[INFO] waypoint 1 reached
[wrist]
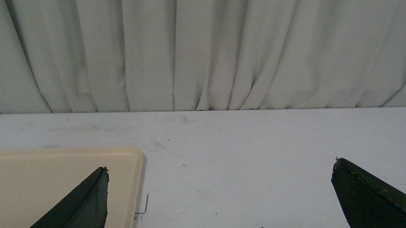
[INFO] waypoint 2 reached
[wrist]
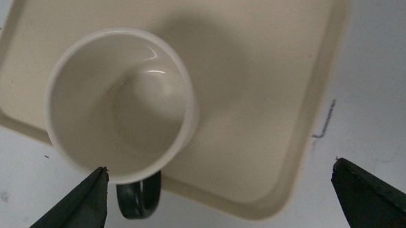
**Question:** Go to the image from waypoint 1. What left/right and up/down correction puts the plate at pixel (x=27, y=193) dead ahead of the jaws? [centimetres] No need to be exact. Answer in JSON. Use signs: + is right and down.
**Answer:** {"right_cm": -26, "down_cm": 26}

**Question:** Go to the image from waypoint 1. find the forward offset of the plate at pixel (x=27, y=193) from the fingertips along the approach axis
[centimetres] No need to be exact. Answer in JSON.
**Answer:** {"estimate_cm": 22}

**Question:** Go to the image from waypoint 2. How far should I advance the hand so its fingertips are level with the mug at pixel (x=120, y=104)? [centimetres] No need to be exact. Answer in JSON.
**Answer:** {"estimate_cm": 15}

